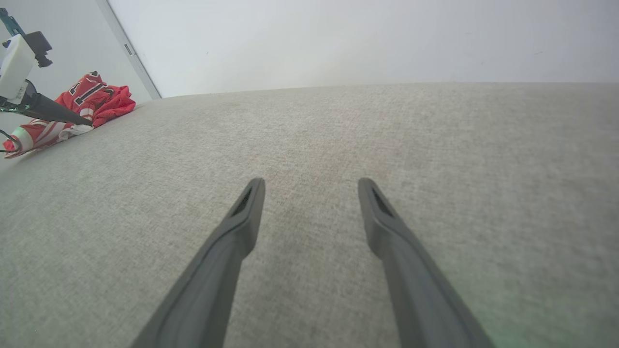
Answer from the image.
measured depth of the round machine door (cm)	No round machine door in view.
closer to camera (the garment vs point (530, 123))	point (530, 123)
